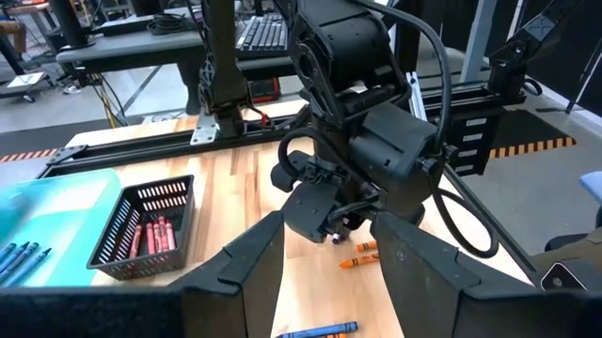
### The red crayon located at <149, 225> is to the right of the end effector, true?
No.

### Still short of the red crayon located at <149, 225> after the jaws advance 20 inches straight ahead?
No.

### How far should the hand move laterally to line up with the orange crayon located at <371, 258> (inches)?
right by 2.9

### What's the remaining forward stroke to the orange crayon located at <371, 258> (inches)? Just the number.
9.0

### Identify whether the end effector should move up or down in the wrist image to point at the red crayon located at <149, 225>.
down

